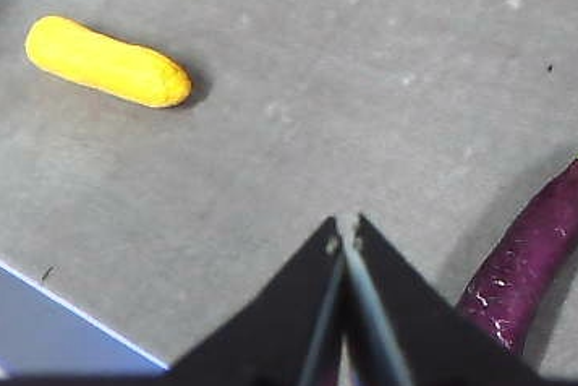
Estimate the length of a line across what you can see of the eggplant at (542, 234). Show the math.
True size: about 3.1 cm
Endpoints: (516, 220), (572, 252)
Apparent size = sqrt((572 - 516)^2 + (252 - 220)^2) = 64 px
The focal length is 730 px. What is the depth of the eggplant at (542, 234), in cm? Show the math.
Distance from the camera = focal length * true size / apparent size = 730 * 3.1 / 64 = 35.4 cm
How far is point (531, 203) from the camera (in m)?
0.373
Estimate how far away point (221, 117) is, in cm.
48.1
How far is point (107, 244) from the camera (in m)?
0.450
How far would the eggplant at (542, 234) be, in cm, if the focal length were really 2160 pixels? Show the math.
Distance from the camera = focal length * true size / apparent size = 2160 * 3.1 / 64 = 104.6 cm
